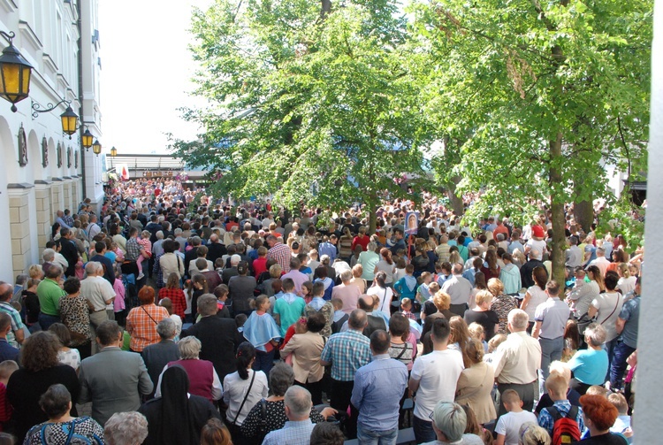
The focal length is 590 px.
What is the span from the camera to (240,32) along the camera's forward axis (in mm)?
17484

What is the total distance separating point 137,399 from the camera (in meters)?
5.10

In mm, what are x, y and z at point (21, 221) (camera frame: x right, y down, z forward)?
(-5859, -17, 11234)

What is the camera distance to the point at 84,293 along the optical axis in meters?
7.61

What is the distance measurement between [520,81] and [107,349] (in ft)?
19.4

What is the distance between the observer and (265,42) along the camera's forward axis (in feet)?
53.7

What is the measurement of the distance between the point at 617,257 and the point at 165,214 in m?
13.5

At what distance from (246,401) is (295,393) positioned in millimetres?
1176

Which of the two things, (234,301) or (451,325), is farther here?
(234,301)

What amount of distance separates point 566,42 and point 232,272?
18.6ft

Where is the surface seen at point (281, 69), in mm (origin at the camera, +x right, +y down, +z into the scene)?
(-1268, -3883, 15086)

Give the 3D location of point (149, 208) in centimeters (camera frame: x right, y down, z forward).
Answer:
(-702, -55, 2295)

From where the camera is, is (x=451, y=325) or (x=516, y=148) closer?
(x=451, y=325)

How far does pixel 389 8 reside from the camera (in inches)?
737

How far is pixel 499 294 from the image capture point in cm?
753

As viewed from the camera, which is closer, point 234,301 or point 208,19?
point 234,301

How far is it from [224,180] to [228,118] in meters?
1.93

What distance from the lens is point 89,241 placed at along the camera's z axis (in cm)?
1384

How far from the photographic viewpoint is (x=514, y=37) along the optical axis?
8.16 metres

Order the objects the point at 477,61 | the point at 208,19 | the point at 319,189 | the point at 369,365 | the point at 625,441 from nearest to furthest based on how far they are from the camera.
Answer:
the point at 625,441 < the point at 369,365 < the point at 477,61 < the point at 319,189 < the point at 208,19

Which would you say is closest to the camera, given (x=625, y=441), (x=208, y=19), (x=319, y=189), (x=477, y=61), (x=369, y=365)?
(x=625, y=441)

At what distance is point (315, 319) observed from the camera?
19.4 ft

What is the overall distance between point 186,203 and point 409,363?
2145cm
